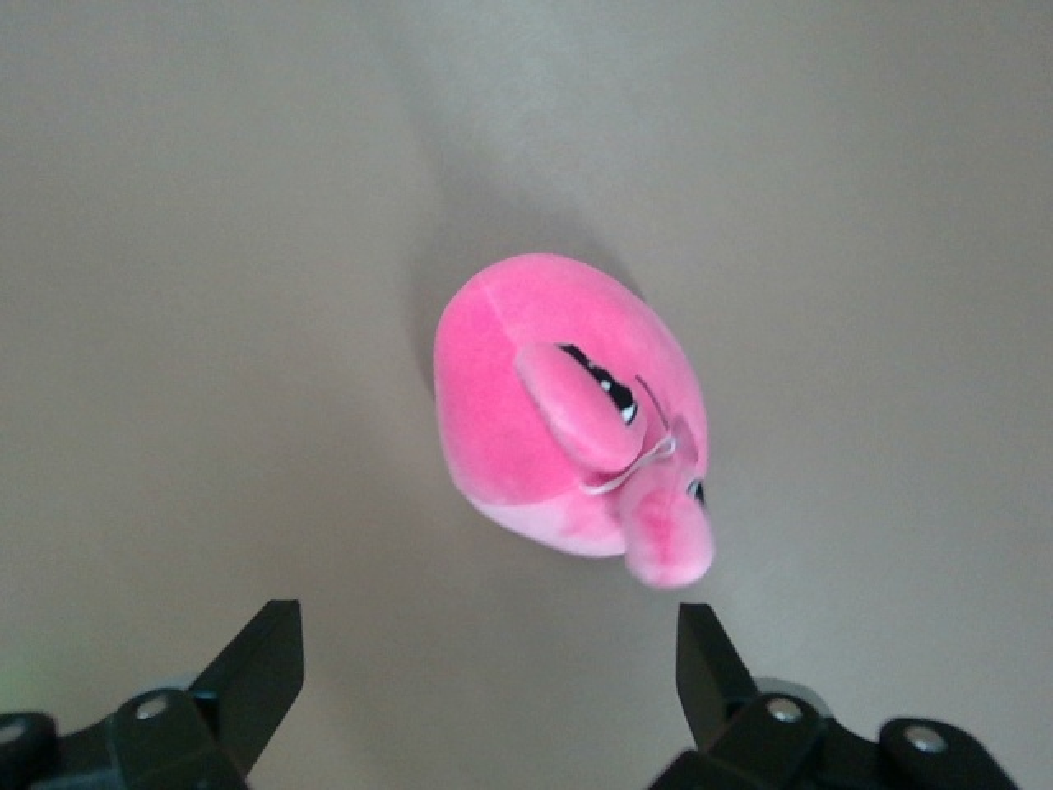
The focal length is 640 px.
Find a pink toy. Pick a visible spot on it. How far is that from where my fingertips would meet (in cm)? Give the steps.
Where the fingertips would meet: pixel (491, 643), depth ≈ 16.4 cm
Pink toy: pixel (568, 399), depth ≈ 22.9 cm
Ahead = object depth - fingertip depth = 22.9 - 16.4 = 6.5 cm
Right of the fingertips ≈ 2.4 cm
Down from the fingertips ≈ -6.3 cm
Straight-line distance = √(ahead² + right² + down²) = √(6.5² + 2.4² + (-6.3)²) = 9.4 cm
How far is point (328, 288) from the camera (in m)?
0.39
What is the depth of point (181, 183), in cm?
38.4
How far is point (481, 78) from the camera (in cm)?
36.3
